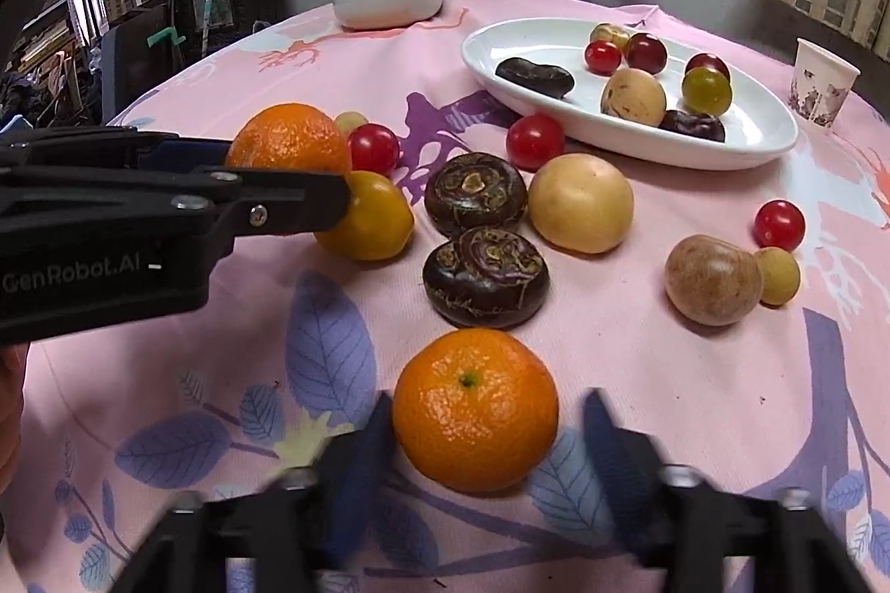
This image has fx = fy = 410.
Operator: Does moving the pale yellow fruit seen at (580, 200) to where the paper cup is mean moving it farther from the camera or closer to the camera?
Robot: Farther
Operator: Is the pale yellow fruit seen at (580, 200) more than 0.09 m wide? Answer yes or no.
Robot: No
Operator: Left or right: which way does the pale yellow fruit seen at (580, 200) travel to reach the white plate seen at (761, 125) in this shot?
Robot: Right
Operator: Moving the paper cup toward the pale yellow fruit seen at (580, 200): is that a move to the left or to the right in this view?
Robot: Left
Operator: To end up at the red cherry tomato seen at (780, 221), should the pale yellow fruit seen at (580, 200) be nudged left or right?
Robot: Right
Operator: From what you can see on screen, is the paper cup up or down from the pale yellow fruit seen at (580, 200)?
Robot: Up
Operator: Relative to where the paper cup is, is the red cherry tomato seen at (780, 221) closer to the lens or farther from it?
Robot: Closer
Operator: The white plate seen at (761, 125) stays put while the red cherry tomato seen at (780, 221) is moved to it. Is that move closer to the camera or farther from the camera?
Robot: Farther
